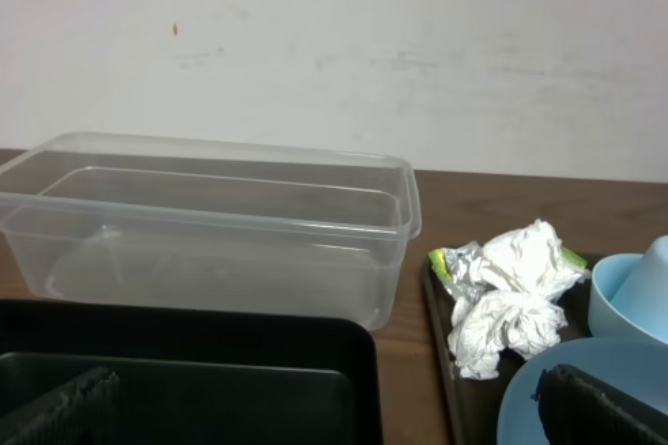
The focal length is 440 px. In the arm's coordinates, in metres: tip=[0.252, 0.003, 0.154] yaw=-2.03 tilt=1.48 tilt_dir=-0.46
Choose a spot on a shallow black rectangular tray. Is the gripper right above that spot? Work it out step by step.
Shallow black rectangular tray: pixel (138, 344)
Going straight down, the gripper lands: below the picture
Gap right in the picture ≈ -0.120 m
Gap up in the picture ≈ 0.153 m
Picture right, in the arm's axes = (cos(yaw), sin(yaw)) = (cos(-2.03), sin(-2.03)) = (-0.443, -0.896)
Picture up, in the arm's axes = (-sin(yaw), cos(yaw)) = (0.896, -0.443)
Move = gap right × picture right + gap up × picture up = -0.120 × (-0.443, -0.896) + 0.153 × (0.896, -0.443) = (0.190, 0.040) m
Goal = tip + move = (0.252, 0.003) + (0.190, 0.040) = (0.442, 0.043) m
Distance to move = √(0.190² + 0.040²) = 0.194 m
Lined up (within 0.02 m)? 0.194 ≥ 0.02, so no
